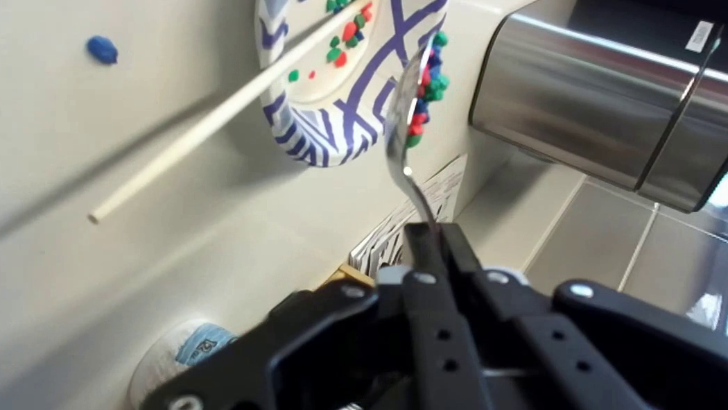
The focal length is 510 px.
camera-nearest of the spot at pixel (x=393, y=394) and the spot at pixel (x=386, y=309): The spot at pixel (x=393, y=394)
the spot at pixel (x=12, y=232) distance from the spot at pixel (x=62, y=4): 77 millimeters
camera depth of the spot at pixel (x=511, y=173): 758 millimeters
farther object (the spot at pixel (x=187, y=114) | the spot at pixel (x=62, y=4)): The spot at pixel (x=187, y=114)
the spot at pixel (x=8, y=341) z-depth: 185 millimeters
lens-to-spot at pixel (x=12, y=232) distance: 167 millimeters
